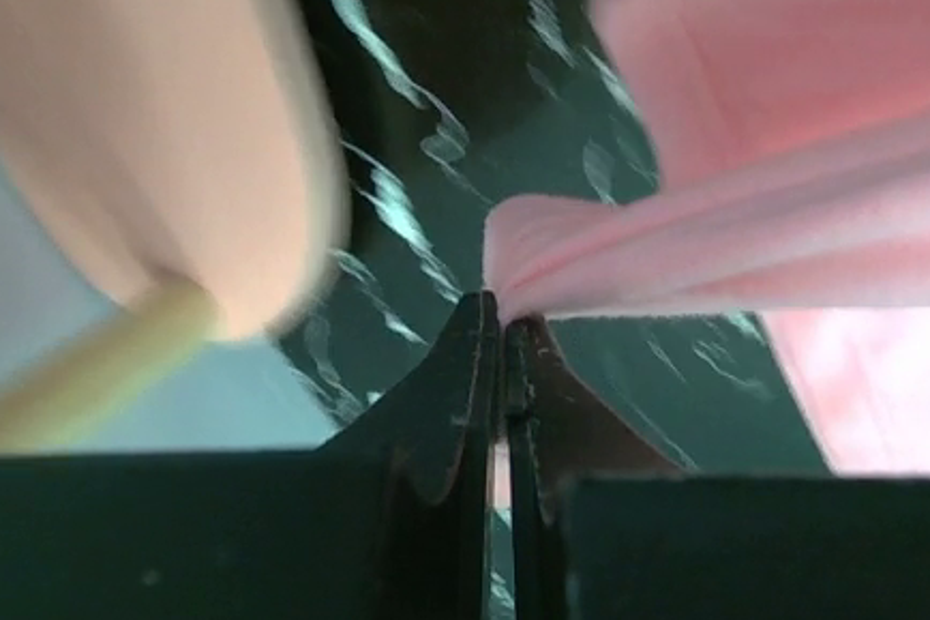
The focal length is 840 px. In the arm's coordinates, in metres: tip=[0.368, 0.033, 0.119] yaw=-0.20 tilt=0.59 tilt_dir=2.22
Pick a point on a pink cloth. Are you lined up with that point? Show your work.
Pink cloth: at (916, 95)
Where the gripper would land: (683, 123)
Error right in the image ≈ 0.056 m
Error up in the image ≈ 0.019 m
Image right, in the arm's axes = (cos(yaw), sin(yaw)) = (cos(-0.20), sin(-0.20)) = (0.980, -0.199)
Image up, in the arm's axes = (-sin(yaw), cos(yaw)) = (0.199, 0.980)
Move = error right × image right + error up × image up = 0.056 × (0.980, -0.199) + 0.019 × (0.199, 0.980) = (0.059, 0.007) m
Goal = tip + move = (0.368, 0.033) + (0.059, 0.007) = (0.427, 0.040) m
Length of the move = √(0.059² + 0.007²) = 0.059 m
Lined up (within 0.02 m)? 0.059 ≥ 0.02, so no
